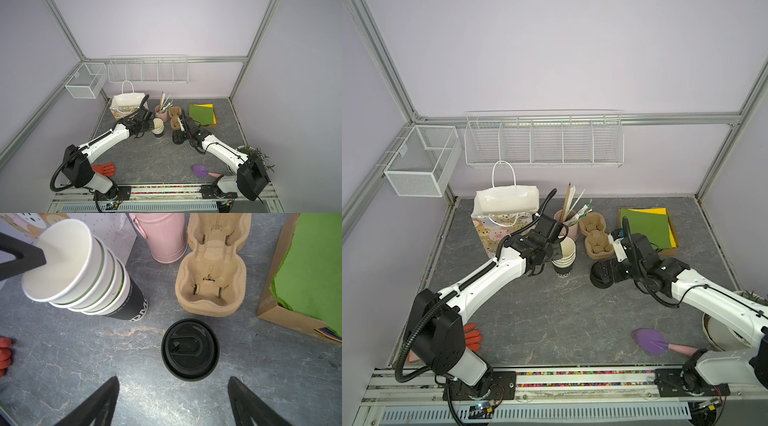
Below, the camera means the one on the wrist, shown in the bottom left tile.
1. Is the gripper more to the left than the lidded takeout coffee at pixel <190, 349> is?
yes
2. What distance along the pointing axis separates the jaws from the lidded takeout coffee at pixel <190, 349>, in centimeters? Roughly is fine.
around 8 cm
